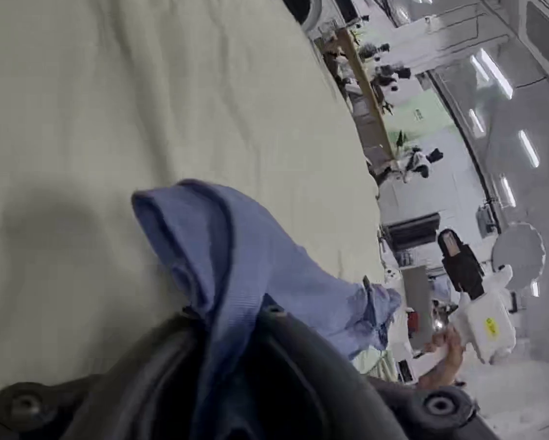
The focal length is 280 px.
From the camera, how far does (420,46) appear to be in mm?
5319

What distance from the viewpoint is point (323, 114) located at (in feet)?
2.176

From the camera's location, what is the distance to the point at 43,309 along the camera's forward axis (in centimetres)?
8.3

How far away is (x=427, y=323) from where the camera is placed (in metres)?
3.226

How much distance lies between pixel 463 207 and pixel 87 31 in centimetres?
609.1

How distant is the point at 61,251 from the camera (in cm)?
9.5

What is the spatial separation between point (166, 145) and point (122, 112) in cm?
3.7

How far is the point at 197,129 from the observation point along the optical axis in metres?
0.199

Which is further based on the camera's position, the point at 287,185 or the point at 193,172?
the point at 287,185

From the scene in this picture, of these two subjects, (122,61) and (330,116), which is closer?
(122,61)

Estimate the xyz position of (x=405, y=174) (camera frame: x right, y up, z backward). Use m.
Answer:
(2.063, 0.638, -4.049)

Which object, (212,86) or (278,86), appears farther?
(278,86)

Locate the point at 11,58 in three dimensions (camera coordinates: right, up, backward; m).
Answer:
(-0.119, 0.069, -0.071)

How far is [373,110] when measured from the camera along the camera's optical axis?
186.8 centimetres

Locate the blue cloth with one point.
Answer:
(226, 282)

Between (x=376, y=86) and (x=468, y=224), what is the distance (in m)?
4.056

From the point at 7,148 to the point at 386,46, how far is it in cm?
617.8

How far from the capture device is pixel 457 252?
38.9 cm
